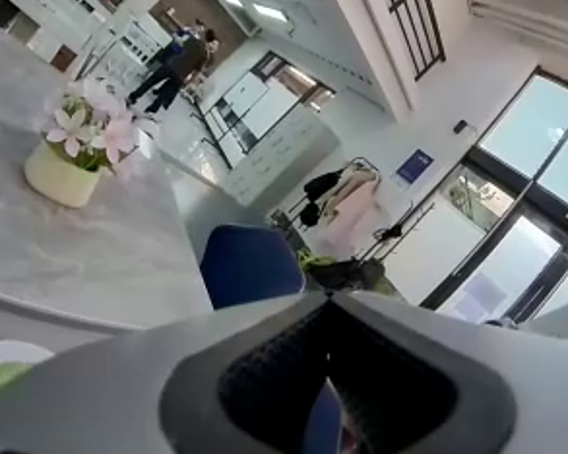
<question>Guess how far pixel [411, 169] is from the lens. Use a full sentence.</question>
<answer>The photo places pixel [411, 169] at a depth of 347 centimeters.</answer>
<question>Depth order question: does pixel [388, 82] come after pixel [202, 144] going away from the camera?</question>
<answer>no</answer>
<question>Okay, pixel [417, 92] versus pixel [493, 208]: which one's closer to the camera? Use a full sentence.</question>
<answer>Measured from the camera, the closer of pixel [417, 92] and pixel [493, 208] is pixel [493, 208].</answer>
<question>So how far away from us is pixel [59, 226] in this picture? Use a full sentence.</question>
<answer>Measured from the camera, pixel [59, 226] is 44 centimeters away.</answer>
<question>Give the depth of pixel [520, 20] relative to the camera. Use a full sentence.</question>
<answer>In this image, the depth of pixel [520, 20] is roughly 267 centimeters.</answer>
